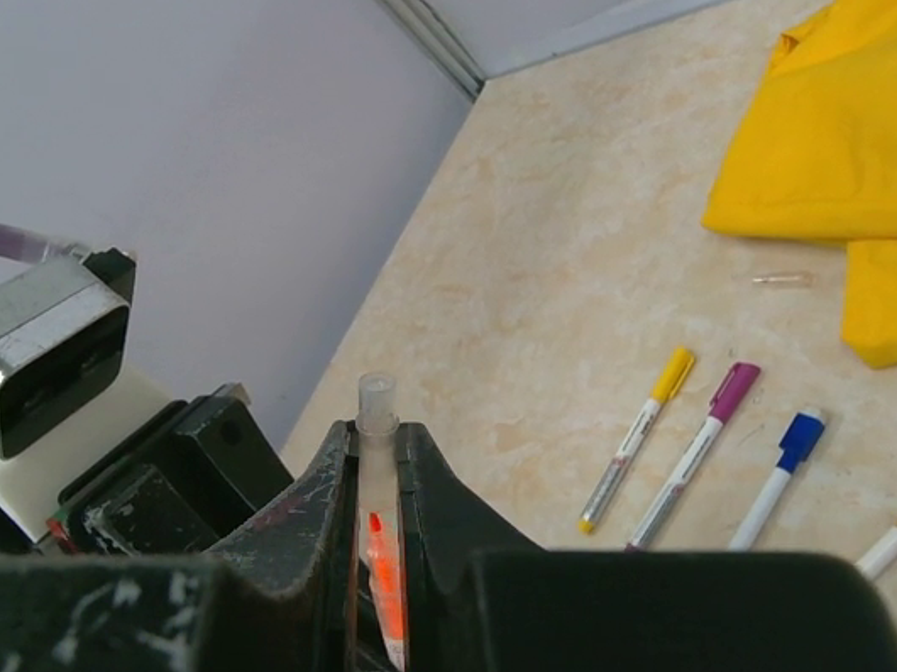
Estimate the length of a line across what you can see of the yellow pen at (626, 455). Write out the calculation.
Real size ≈ 13.9 cm
Opposite edges: (582, 532), (688, 350)
Size in the image = √((688 - 582)² + (532 - 350)²) = 211 px
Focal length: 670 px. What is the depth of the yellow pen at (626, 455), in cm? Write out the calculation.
Depth = focal length × real size / size in the image = 670 × 13.9 / 211 = 44.1 cm
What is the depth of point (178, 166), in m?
0.739
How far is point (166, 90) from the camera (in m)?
0.724
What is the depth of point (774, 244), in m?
0.445
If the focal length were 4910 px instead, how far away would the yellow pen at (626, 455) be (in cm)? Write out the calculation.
Depth = focal length × real size / size in the image = 4910 × 13.9 / 211 = 323.5 cm
